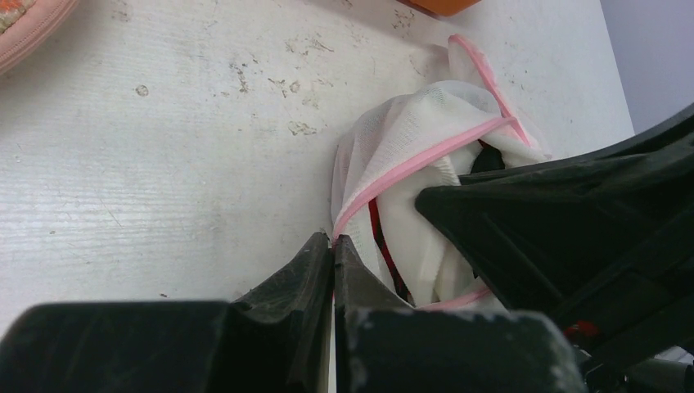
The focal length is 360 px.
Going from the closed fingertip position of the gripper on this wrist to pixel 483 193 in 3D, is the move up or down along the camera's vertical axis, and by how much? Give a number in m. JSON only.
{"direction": "up", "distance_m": 0.020}

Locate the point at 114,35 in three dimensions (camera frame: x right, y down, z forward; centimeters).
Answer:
(-13.3, -9.5, 20.1)

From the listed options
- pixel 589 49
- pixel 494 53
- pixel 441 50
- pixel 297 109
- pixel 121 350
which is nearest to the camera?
pixel 121 350

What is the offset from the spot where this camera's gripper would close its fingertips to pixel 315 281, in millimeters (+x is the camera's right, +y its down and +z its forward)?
(-3, 4, -55)

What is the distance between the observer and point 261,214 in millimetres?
226

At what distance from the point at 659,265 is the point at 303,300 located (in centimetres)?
11.1

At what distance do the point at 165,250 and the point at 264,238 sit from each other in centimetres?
5.7

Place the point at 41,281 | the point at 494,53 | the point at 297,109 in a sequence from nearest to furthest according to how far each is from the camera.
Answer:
the point at 41,281
the point at 297,109
the point at 494,53

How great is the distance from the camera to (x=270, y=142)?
0.239 meters

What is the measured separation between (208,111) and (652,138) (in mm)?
222

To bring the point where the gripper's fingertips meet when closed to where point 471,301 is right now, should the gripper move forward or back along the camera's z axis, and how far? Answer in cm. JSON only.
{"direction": "forward", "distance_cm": 2.9}

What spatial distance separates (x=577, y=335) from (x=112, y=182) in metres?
0.228

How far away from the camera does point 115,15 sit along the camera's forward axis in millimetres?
203

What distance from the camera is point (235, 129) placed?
22.8 cm

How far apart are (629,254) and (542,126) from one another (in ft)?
1.230

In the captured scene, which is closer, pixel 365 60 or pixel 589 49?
pixel 365 60

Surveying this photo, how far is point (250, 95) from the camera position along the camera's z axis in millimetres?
238

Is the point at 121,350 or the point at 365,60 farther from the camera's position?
the point at 365,60

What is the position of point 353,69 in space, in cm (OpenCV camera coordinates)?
(0.7, -10.9, 29.2)

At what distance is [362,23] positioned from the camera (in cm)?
30.9

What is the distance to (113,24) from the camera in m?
0.202

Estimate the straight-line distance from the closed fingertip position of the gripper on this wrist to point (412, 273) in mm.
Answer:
64

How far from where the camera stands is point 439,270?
188 mm

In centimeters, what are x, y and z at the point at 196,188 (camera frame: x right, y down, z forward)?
(-8.7, -0.7, 20.8)

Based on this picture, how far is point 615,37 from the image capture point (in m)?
0.658

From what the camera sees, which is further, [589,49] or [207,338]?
[589,49]

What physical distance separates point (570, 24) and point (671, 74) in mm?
215
